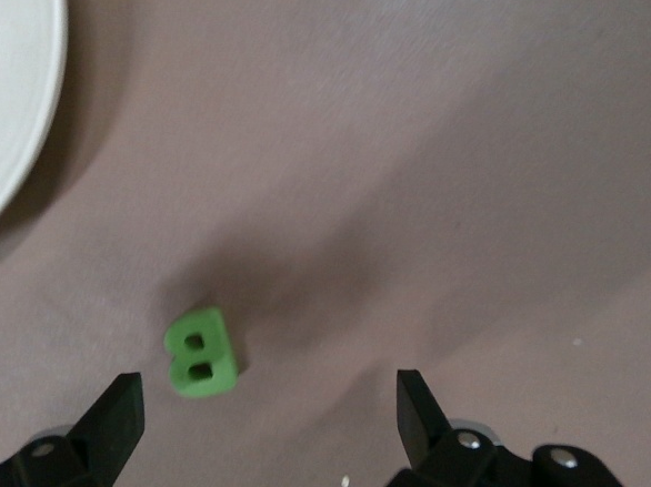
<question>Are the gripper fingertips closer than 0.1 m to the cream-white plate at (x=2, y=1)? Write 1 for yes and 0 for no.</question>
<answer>0</answer>
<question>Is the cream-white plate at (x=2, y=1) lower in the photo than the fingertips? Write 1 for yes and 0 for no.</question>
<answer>0</answer>
